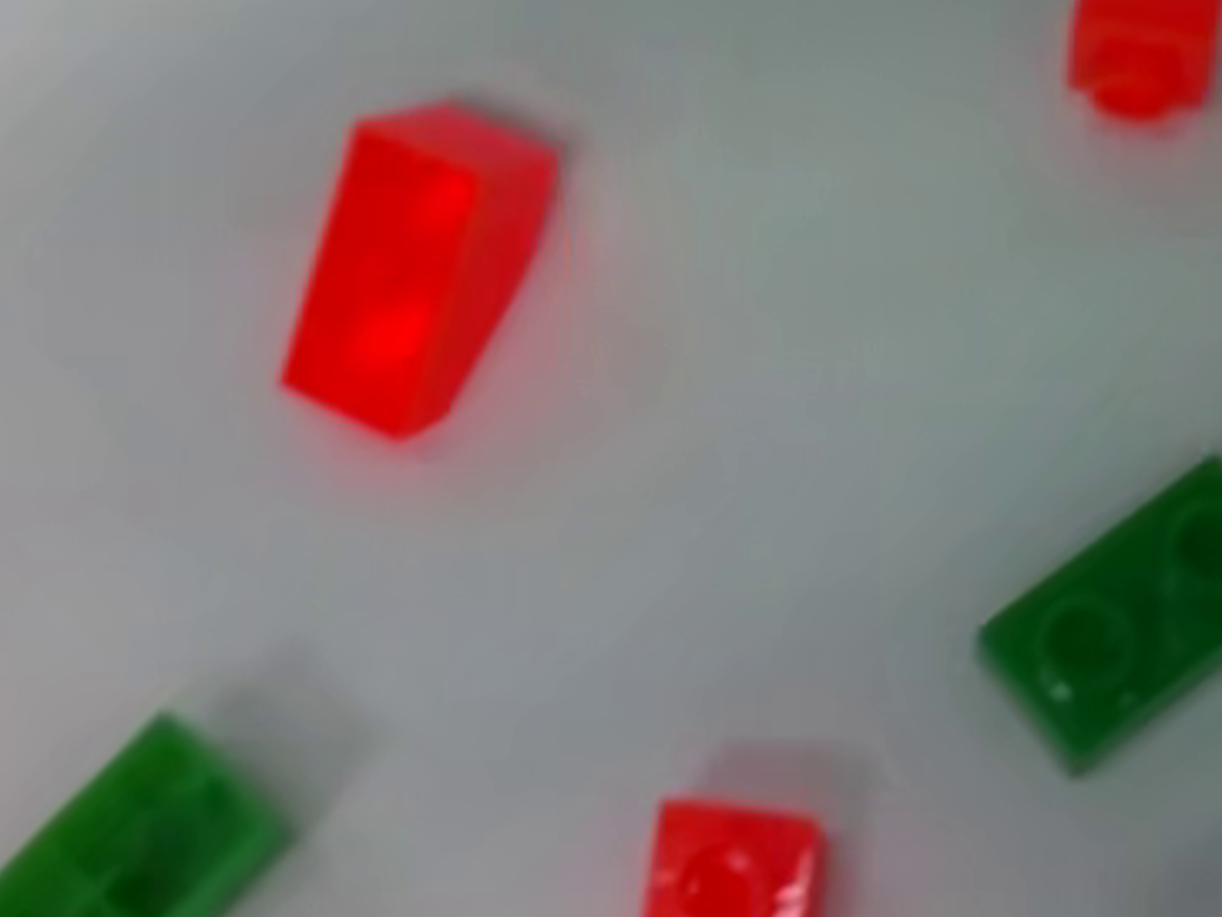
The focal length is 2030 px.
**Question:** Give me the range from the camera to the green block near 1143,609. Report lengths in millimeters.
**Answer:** 201 millimeters

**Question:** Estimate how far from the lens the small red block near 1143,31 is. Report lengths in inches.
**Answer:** 9 inches

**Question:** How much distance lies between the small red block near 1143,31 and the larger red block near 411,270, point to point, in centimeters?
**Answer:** 8 centimeters

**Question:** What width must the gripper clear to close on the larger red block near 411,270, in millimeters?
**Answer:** 23 millimeters

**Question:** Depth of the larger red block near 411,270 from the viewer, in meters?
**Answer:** 0.21 meters

